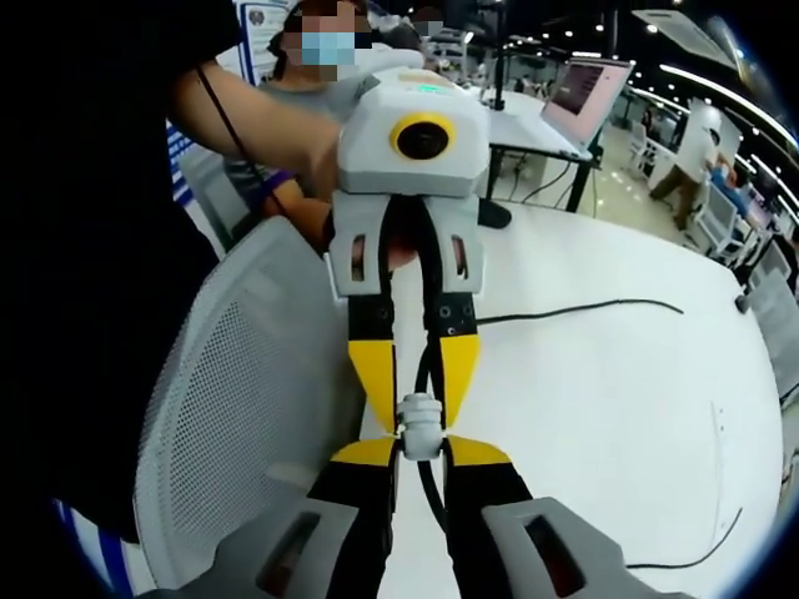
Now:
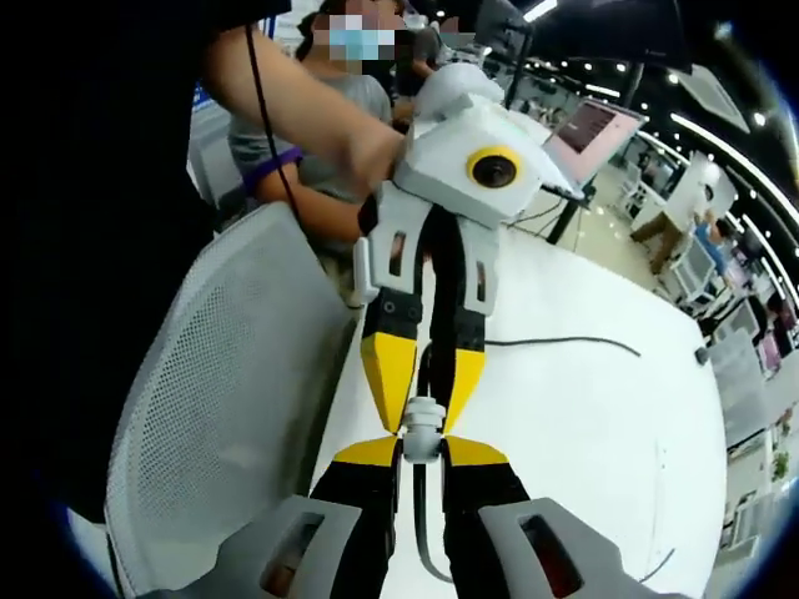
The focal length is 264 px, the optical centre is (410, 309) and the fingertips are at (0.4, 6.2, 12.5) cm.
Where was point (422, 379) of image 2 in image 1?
[423, 371]
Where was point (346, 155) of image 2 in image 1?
[308, 167]
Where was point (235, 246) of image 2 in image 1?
[239, 266]
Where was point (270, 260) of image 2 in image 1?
[278, 273]
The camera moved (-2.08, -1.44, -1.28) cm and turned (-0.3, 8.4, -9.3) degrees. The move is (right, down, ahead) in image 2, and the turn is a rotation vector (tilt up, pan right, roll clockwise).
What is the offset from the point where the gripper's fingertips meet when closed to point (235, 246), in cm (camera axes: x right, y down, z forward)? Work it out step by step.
Same point in image 1: (239, 266)
Lens distortion: too large to triangulate
Depth by eye ≈ 20.1 cm
Right of the camera ≈ -16.3 cm
Down from the camera ≈ -5.9 cm
From the fingertips = (right, down, depth) - fingertips = (-16.3, -5.9, 20.1) - (0.4, 6.2, 12.5) = (-16.7, -12.1, 7.6) cm
Would the fingertips close on that exact spot? no
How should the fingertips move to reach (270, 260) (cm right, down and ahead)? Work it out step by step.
Same point in image 1: (278, 273)
Lens distortion: too large to triangulate
Depth by eye ≈ 24.4 cm
Right of the camera ≈ -14.6 cm
Down from the camera ≈ -5.2 cm
From the fingertips = (right, down, depth) - fingertips = (-14.6, -5.2, 24.4) - (0.4, 6.2, 12.5) = (-15.0, -11.4, 11.9) cm
Would the fingertips close on that exact spot? no
